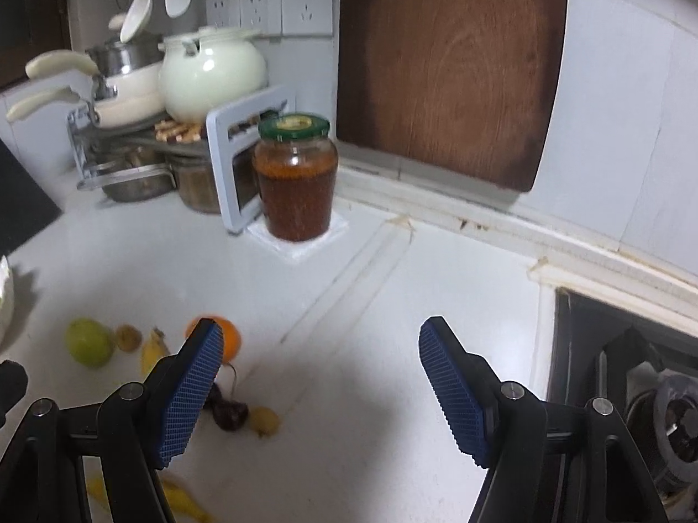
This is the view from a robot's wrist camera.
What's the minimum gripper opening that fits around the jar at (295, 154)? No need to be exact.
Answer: about 9 cm
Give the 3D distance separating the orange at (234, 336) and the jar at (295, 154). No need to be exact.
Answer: about 20 cm
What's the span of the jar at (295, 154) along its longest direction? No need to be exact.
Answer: about 16 cm
